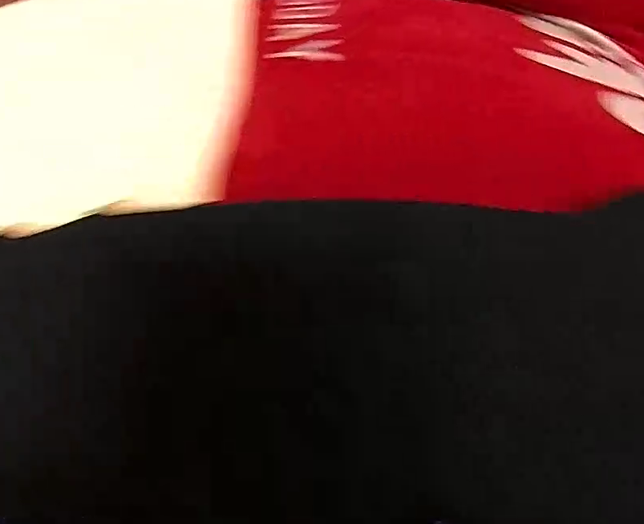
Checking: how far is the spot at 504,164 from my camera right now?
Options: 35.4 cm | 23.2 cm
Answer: 23.2 cm
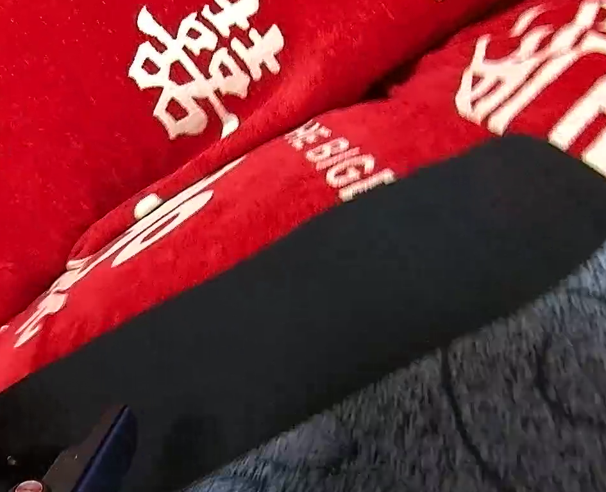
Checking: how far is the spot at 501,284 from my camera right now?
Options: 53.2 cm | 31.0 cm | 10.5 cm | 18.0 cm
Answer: 10.5 cm
